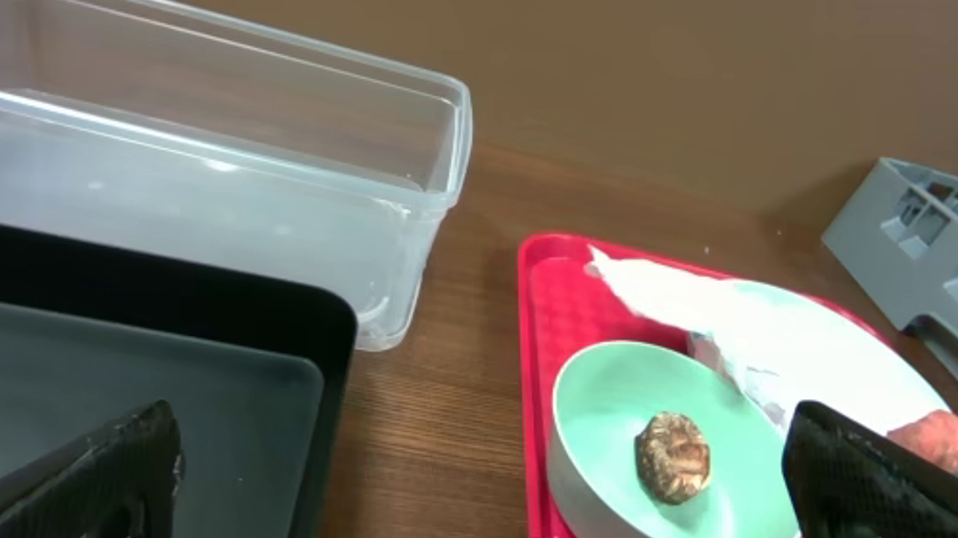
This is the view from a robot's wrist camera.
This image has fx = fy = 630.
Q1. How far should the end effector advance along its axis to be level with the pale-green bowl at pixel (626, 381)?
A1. about 18.8 centimeters

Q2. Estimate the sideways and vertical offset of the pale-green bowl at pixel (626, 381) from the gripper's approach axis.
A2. right: 7.4 centimeters, down: 15.4 centimeters

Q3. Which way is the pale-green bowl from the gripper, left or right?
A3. right

